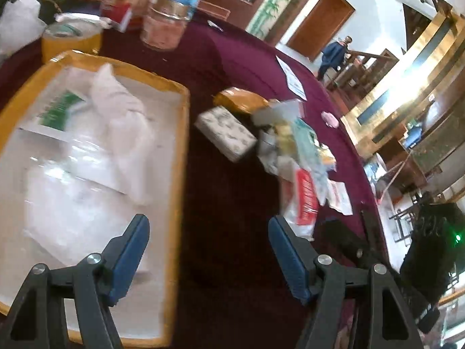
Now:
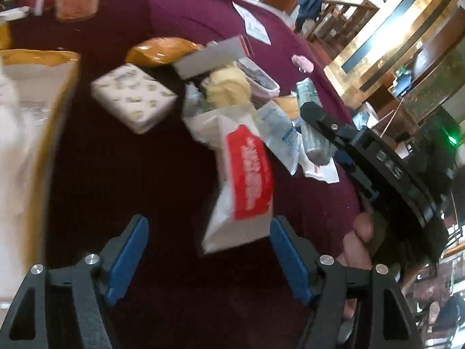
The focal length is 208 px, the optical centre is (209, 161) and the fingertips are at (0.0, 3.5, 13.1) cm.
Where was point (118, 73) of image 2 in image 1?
[217, 112]
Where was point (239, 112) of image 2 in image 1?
[300, 158]
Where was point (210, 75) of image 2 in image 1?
[275, 126]
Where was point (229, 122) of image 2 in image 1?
[297, 164]
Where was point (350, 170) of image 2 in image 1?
[363, 207]
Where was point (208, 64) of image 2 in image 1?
[276, 119]
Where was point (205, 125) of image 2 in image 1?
[283, 164]
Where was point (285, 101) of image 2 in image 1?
[320, 151]
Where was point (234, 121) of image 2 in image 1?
[298, 165]
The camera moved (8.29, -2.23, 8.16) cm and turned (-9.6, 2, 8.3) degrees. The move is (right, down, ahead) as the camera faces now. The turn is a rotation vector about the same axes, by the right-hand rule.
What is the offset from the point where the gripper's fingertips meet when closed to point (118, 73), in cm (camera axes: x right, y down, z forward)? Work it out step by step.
Match in image 1: (217, 112)
Lens distortion: too large to triangulate
Depth by eye ~ 18.6 cm
Right of the camera ~ -9.4 cm
Down from the camera ~ -9.1 cm
From the fingertips = (right, down, depth) - fingertips = (-9.4, -9.1, 18.6) - (0.0, 3.5, 13.1) = (-9.4, -12.6, 5.5) cm
Between the fingers? no
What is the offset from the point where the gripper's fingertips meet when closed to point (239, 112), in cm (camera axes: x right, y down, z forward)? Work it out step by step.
Match in image 1: (300, 158)
Lens distortion: too large to triangulate
Depth by eye ~ 17.7 cm
Right of the camera = (x - centre x) * depth / focal length = (239 - 209) * 17.7 / 208 = 2.6 cm
Down from the camera = (y - centre y) * depth / focal length = (112 - 161) * 17.7 / 208 = -4.2 cm
From the fingertips = (right, down, depth) - fingertips = (2.6, -4.2, 17.7) - (0.0, 3.5, 13.1) = (2.6, -7.7, 4.6) cm
Between the fingers? no
